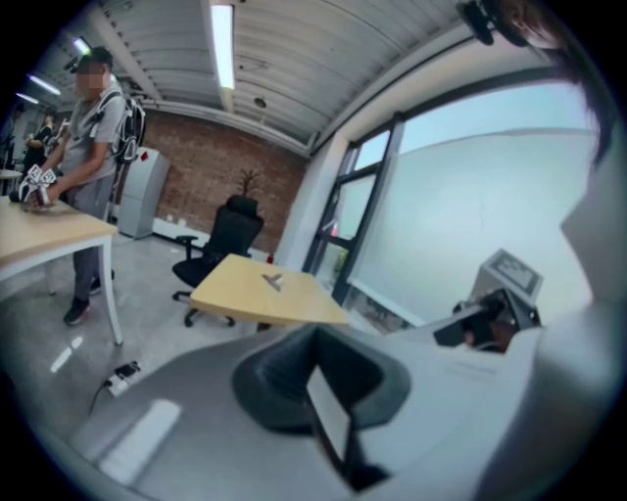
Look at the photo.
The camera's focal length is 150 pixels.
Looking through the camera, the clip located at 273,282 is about 0.71 meters away.
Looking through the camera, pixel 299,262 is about 2.14 meters away.
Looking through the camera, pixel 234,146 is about 2.35 meters away.
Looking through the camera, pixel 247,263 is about 0.88 meters away.
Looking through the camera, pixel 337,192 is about 2.04 meters away.
